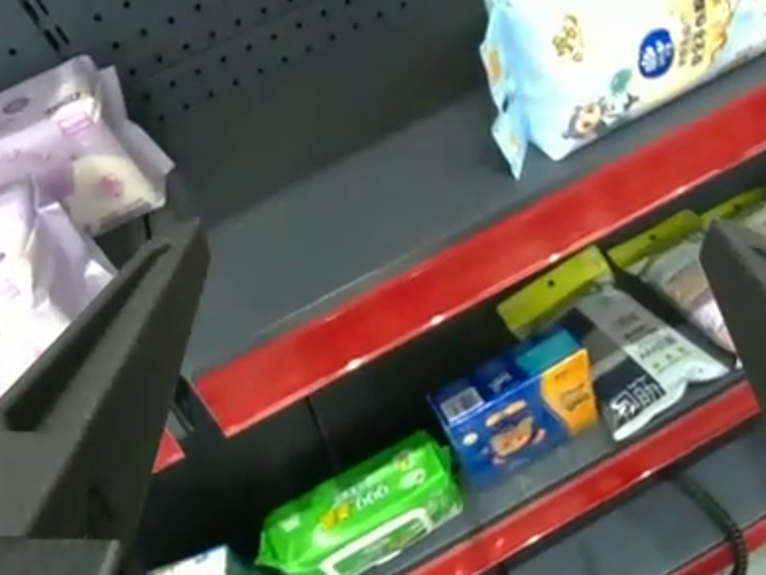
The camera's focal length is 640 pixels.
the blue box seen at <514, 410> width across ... 6.2 in
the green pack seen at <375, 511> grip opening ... 3.8 in
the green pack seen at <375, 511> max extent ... 7.4 in
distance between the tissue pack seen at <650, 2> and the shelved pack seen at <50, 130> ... 15.3 in
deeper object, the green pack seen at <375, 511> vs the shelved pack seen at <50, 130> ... the green pack
